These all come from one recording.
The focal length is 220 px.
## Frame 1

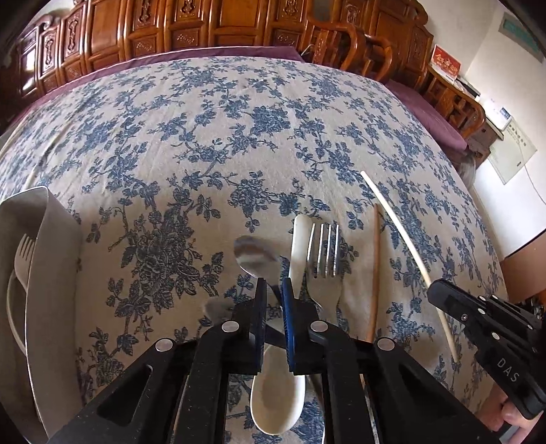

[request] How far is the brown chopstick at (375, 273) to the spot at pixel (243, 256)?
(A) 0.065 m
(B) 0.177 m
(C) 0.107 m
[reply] C
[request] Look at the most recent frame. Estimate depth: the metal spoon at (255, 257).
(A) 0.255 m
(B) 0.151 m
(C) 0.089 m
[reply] B
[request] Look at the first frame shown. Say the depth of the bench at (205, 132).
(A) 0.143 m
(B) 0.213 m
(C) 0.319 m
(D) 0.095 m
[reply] B
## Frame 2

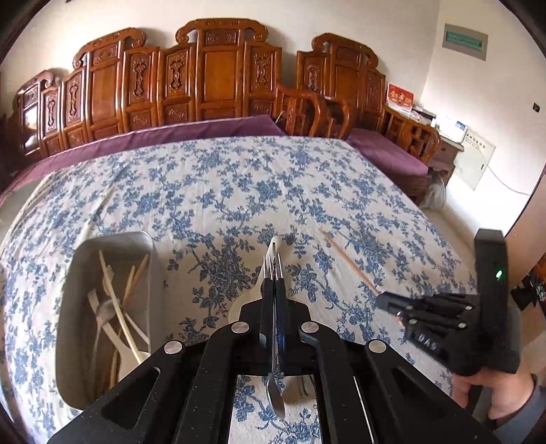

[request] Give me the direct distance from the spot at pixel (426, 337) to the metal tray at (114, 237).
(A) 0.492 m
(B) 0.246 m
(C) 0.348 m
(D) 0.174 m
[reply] C
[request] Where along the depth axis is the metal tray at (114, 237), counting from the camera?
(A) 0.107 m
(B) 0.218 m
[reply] B
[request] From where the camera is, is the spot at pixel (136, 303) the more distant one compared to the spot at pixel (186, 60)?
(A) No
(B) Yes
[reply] A
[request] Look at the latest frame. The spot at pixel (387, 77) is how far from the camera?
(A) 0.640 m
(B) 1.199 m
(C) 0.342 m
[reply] B
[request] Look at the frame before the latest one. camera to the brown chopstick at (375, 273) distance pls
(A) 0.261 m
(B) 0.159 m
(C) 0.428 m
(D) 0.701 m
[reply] B
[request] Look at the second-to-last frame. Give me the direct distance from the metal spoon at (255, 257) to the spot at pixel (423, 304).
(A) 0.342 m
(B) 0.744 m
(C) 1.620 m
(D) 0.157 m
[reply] D
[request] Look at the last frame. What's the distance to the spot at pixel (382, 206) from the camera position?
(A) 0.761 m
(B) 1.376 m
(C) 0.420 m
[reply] C
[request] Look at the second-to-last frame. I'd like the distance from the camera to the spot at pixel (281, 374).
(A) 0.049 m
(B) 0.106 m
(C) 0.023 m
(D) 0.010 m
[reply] B
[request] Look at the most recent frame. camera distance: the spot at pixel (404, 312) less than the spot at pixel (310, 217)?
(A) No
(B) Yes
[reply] B
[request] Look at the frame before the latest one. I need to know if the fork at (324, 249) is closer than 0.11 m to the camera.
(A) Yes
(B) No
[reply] B
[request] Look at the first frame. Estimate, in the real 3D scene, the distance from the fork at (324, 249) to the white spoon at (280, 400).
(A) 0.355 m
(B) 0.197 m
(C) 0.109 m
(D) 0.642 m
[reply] C
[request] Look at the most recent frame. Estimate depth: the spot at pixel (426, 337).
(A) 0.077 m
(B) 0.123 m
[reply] B
